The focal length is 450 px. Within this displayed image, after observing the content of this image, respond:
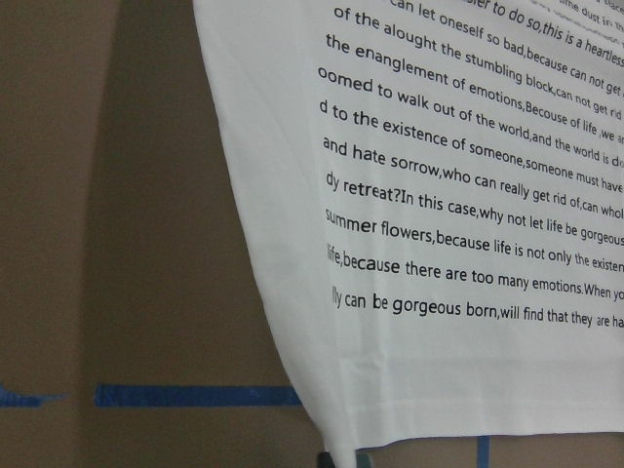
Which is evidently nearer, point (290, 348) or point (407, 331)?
point (290, 348)

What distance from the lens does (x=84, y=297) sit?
21.2cm

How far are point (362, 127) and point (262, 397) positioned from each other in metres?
0.168

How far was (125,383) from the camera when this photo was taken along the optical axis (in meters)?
0.214

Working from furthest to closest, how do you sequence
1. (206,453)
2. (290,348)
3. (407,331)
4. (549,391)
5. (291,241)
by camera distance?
(549,391) → (407,331) → (206,453) → (291,241) → (290,348)

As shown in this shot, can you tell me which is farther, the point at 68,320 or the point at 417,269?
the point at 417,269

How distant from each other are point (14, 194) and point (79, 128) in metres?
0.043

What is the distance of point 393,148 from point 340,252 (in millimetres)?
76

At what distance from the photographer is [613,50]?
39.5 centimetres

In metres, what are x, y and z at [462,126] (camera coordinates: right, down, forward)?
(0.103, -0.076, 0.312)

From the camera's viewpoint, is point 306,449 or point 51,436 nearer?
point 51,436

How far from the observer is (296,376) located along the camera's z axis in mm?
173

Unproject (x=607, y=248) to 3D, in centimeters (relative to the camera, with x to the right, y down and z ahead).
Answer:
(23.8, 0.9, 36.4)

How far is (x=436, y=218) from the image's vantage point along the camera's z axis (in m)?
0.295

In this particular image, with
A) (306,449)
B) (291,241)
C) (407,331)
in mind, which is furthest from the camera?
(407,331)

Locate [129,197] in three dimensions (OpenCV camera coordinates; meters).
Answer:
(-0.091, -0.019, 0.225)

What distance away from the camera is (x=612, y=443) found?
343mm

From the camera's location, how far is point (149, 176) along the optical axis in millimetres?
229

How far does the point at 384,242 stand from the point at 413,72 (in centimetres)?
11.7

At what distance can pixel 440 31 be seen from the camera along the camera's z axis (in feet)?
1.027

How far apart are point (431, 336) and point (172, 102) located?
204 millimetres

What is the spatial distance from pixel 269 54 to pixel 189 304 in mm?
134

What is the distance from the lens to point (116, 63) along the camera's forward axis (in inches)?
9.03
